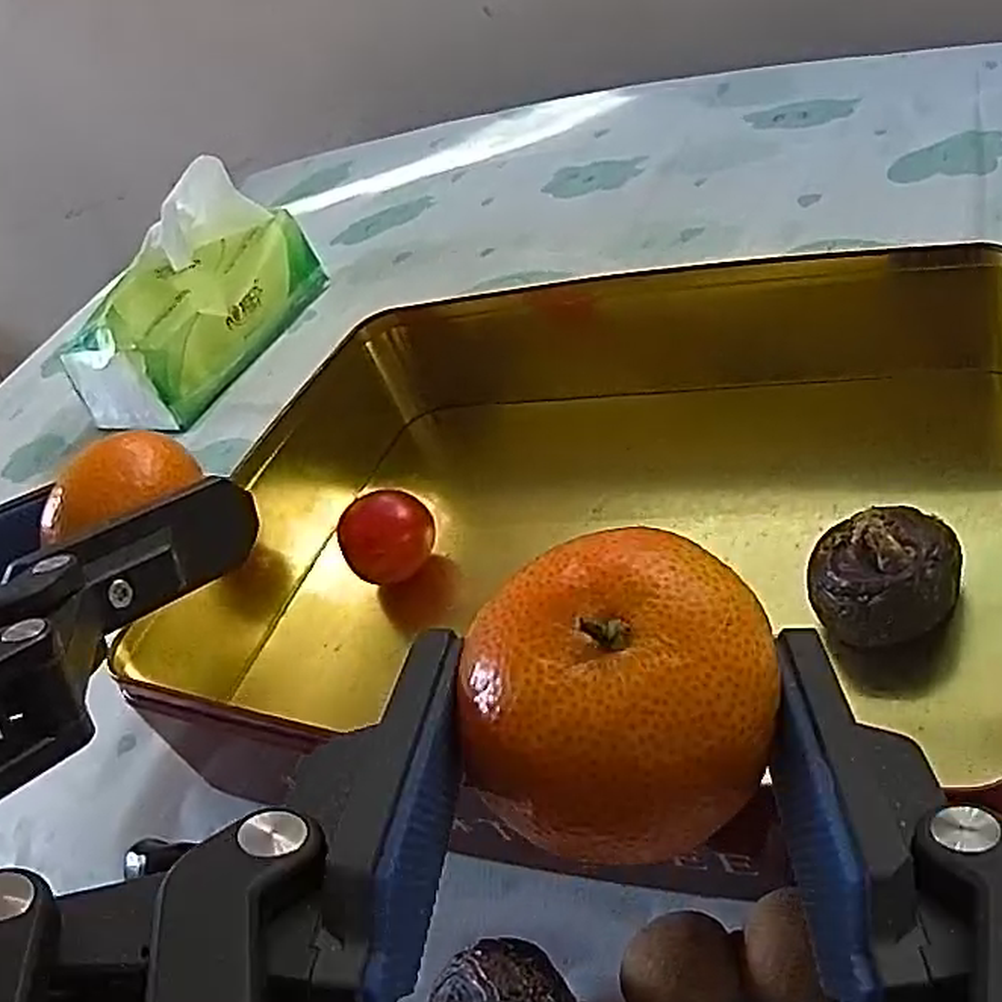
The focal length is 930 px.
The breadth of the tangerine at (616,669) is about 3.6 cm.
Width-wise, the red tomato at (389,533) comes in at 3.1 cm.
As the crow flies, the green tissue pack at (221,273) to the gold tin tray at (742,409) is 29.6 cm.
